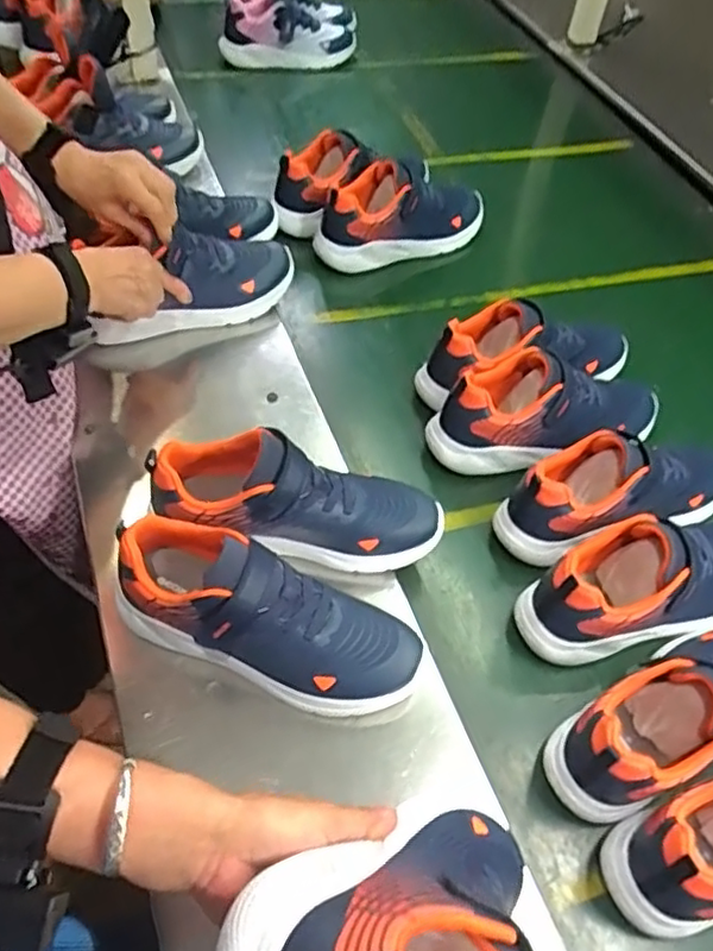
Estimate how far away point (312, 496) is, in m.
0.59
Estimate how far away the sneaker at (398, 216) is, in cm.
96.1
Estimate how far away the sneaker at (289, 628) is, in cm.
56.7
